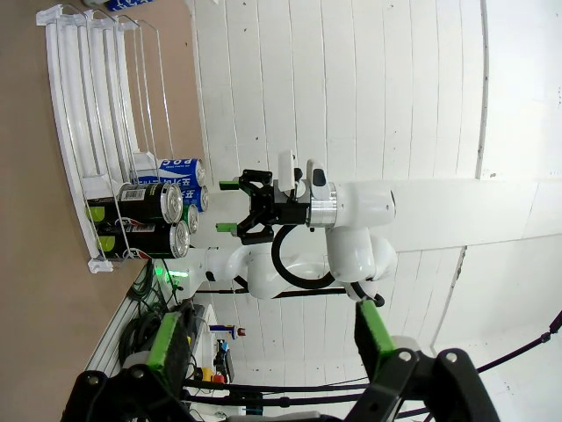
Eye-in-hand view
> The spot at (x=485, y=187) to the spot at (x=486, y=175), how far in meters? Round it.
0.1
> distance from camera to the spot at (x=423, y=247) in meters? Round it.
2.2
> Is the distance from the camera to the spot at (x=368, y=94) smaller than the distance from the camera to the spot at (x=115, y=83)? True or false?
false
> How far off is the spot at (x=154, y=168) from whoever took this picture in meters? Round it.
0.5
